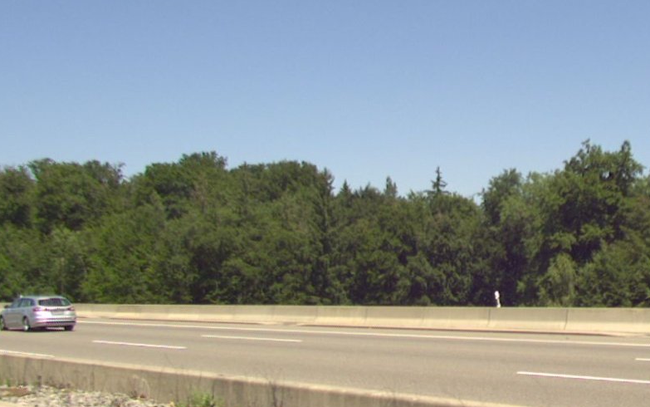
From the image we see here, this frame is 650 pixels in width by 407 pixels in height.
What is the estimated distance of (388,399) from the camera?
1117 centimetres

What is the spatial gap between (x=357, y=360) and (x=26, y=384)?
952 centimetres

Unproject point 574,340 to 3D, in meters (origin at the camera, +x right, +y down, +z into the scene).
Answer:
(7.18, 3.82, 23.08)

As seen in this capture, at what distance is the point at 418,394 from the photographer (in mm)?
11780

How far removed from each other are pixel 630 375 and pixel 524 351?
5.98 m

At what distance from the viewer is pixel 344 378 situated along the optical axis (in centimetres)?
1427

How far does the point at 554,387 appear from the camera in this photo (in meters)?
12.0

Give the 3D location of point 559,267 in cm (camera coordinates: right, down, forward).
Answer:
(1849, 475, 6372)

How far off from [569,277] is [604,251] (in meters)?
4.01

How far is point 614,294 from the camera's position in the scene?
5968cm

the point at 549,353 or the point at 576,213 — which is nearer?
the point at 549,353

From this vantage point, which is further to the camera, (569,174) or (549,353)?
(569,174)

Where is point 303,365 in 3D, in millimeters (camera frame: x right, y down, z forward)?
(-437, 3237, 17169)

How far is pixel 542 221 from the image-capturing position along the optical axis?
7113cm

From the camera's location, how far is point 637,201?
208ft

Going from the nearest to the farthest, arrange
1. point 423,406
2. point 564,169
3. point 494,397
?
point 423,406, point 494,397, point 564,169

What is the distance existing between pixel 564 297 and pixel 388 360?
50210mm

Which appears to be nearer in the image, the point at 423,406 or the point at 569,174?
the point at 423,406

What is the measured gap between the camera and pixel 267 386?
13203 millimetres

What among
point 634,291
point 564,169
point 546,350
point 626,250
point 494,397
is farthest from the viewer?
point 564,169

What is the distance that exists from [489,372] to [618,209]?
56146mm

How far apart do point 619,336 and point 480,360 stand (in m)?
8.91

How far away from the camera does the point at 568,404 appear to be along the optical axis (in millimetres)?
10046
